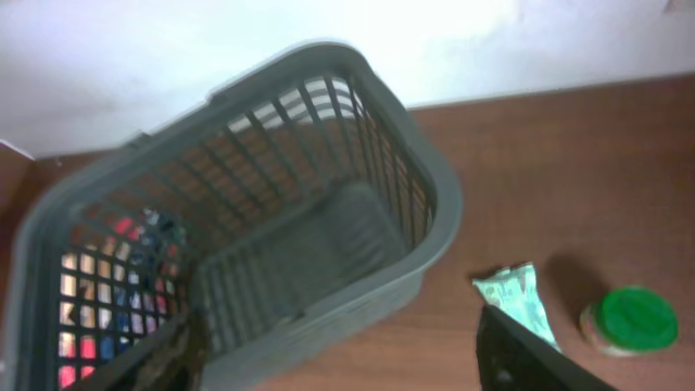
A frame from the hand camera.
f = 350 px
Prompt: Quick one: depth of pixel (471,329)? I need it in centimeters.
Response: 47.8cm

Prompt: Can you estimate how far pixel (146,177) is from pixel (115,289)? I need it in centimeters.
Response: 18.3cm

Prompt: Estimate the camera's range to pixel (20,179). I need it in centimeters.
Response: 92.0cm

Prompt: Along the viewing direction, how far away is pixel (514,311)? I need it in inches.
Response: 17.6in

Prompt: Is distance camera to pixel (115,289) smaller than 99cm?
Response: yes

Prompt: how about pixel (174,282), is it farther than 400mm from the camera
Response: yes

